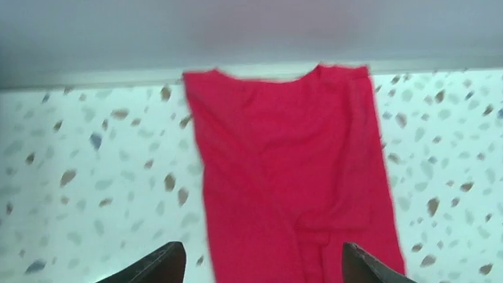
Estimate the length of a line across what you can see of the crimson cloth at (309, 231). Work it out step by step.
Actual size ≈ 22.3 cm
Edges: (209, 247), (393, 218)
Apparent size = √((393 − 209)² + (247 − 218)²) = 186 px
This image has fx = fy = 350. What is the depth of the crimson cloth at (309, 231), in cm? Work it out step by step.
Distance from the camera = focal length × actual size / apparent size = 350 × 22.3 / 186 = 42.0 cm
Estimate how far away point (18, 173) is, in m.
0.393
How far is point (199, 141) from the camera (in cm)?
42.0
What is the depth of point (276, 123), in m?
0.440
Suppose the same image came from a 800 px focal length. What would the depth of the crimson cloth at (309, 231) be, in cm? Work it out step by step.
Distance from the camera = focal length × actual size / apparent size = 800 × 22.3 / 186 = 95.9 cm
